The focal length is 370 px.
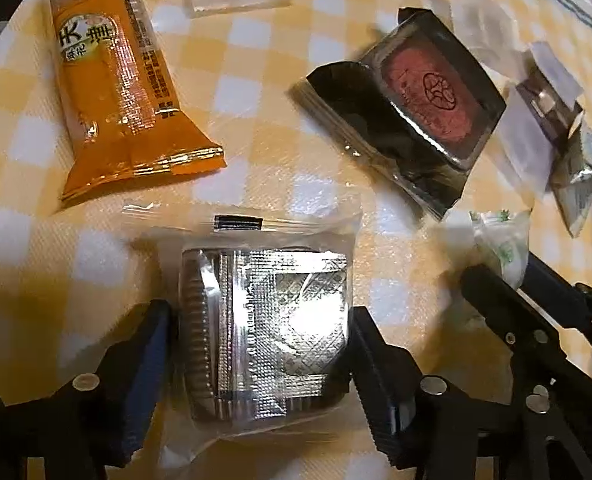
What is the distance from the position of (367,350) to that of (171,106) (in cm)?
11.5

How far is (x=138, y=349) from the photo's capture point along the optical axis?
3.47 inches

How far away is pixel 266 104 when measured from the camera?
16.7 centimetres

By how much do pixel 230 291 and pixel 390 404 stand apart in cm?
5.3

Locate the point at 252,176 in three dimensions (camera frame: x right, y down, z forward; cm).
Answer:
(-1.8, -2.6, 15.7)

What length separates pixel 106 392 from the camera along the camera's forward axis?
0.071 meters

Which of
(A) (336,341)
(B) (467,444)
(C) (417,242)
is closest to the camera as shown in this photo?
(B) (467,444)

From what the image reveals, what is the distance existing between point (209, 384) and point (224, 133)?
0.104 metres

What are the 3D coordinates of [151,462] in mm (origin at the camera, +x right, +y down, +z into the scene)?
(-51, 86, 120)

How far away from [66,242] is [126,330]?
0.042 meters

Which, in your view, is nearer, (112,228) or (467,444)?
(467,444)

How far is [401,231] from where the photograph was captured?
6.57 inches

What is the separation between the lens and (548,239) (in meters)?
0.190

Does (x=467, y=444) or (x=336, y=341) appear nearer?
(x=467, y=444)

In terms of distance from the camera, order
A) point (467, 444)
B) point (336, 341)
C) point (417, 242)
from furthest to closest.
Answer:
point (417, 242), point (336, 341), point (467, 444)

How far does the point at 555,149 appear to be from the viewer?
0.204 metres

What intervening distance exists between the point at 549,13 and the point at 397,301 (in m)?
0.344

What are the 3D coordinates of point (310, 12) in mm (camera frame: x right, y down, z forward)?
(11, -128, 190)

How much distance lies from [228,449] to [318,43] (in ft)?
0.644

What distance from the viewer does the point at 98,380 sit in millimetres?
73

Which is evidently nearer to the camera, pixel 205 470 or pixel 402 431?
pixel 402 431

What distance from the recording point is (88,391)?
69 mm

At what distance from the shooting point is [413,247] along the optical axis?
16.6 cm
